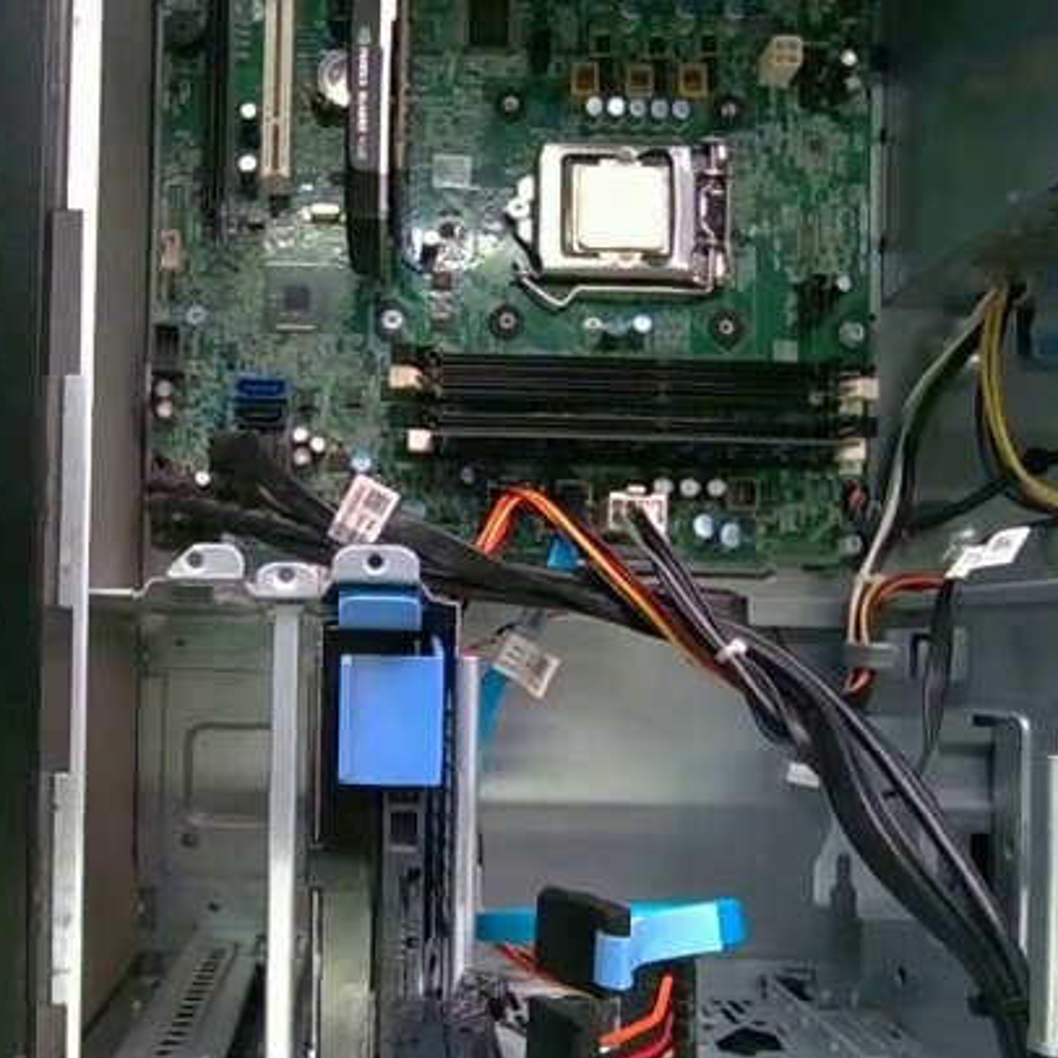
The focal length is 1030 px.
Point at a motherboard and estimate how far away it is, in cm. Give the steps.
Position in the image: (480, 246)
Opposite edges: (155, 286), (871, 286)
Span in the image = 871 - 155 = 716 px
True span ≈ 24.4 cm
Depth = focal length * true span / span in the image = 1030 * 24.4 / 716 = 35.1 cm
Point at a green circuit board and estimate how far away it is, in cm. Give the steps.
Position in the image: (261, 298)
Opposite edges: (155, 285), (871, 285)
Span in the image = 871 - 155 = 716 px
True span ≈ 24.4 cm
Depth = focal length * true span / span in the image = 1030 * 24.4 / 716 = 35.1 cm
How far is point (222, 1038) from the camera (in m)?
0.262
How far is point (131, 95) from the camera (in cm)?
31.7
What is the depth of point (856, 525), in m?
0.344
